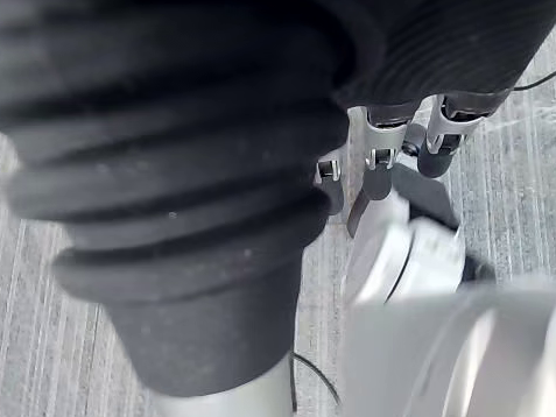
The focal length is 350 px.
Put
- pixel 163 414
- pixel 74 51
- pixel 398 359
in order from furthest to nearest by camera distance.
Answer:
pixel 398 359 → pixel 163 414 → pixel 74 51

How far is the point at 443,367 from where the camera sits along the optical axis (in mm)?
144

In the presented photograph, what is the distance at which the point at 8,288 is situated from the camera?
64.8 cm

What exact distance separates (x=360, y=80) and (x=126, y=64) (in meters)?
0.043

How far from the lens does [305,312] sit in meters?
0.571

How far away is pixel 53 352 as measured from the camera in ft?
1.993

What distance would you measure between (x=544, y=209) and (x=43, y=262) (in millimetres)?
880

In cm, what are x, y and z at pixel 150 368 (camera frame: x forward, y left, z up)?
(8.7, 3.2, -4.1)

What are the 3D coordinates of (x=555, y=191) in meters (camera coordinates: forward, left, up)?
(0.578, -0.465, 0.028)

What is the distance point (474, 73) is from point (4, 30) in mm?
118

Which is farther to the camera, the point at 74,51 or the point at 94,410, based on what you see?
the point at 94,410

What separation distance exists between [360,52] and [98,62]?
0.138 feet

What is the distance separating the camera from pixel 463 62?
4.21 inches

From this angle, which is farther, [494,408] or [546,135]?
[546,135]

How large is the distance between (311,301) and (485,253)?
0.975ft

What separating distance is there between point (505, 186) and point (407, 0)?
64.1cm

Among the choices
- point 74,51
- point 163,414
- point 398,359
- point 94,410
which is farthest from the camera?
point 94,410

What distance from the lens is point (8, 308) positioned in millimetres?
638

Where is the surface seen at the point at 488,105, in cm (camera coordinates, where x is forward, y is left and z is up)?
(15.5, -9.2, 4.5)

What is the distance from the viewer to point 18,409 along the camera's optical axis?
0.590 metres

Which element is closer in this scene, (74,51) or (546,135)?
(74,51)

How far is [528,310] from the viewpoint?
12.9 centimetres

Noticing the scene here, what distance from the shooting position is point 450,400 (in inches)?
5.31
